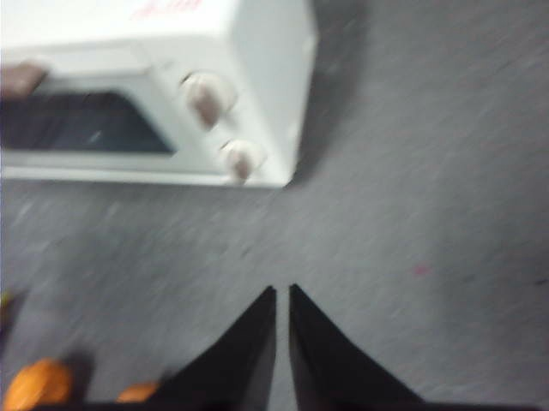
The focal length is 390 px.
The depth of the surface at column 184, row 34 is 8.9 in.
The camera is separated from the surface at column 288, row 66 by 13.2 in.
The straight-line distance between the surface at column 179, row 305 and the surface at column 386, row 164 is 9.5 in.
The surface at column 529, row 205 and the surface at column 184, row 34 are 12.2 in apart.
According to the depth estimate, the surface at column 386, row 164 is 15.2 in from the camera.
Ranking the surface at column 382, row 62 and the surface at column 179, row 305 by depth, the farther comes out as the surface at column 382, row 62.
